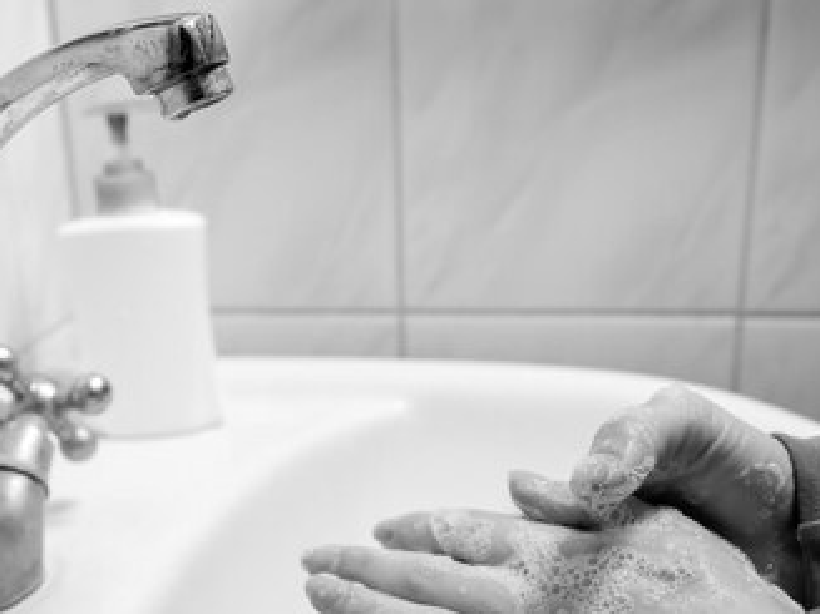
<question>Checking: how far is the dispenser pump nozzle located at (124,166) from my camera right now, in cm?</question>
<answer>About 60.9 cm.</answer>
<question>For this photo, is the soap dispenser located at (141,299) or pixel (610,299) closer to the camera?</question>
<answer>The soap dispenser located at (141,299).</answer>
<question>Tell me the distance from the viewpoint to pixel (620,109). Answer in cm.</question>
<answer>About 71.5 cm.</answer>
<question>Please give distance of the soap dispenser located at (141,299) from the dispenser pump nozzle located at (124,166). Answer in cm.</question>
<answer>About 6.7 cm.</answer>
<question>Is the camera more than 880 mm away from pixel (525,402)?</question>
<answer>No.</answer>
